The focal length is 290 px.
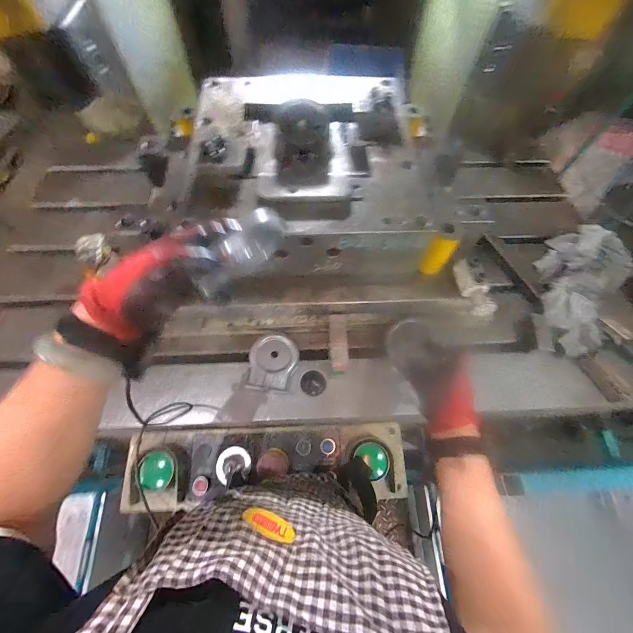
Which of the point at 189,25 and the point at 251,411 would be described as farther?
the point at 189,25

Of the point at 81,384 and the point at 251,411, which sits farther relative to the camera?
the point at 251,411

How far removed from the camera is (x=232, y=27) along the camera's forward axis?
170.8 cm

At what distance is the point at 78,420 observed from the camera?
29.1 cm

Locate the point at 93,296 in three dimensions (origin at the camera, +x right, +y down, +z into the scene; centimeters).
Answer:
(-20.5, -1.8, 27.1)

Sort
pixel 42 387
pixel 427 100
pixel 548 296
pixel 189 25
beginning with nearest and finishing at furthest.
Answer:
pixel 42 387, pixel 548 296, pixel 427 100, pixel 189 25

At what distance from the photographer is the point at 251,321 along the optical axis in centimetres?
62.2

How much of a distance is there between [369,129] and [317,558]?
0.606 metres

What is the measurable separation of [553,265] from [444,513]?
67.7cm

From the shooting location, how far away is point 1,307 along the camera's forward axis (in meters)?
0.643

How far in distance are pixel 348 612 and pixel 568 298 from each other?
730 mm

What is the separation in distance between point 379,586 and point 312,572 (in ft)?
0.168

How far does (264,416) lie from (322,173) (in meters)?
0.452

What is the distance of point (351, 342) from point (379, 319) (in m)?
0.075

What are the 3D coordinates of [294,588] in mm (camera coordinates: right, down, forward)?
(-16, 197, 213)

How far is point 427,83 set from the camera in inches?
39.80

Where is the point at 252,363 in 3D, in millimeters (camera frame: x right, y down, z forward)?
(-131, 97, 602)

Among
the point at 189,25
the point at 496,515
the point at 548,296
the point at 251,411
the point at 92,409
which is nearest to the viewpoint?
the point at 92,409

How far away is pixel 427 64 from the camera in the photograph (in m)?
1.002

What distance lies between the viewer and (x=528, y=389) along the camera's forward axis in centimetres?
63.1

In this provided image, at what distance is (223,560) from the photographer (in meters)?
0.209

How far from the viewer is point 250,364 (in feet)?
1.972

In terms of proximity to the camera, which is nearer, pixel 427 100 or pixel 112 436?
pixel 112 436
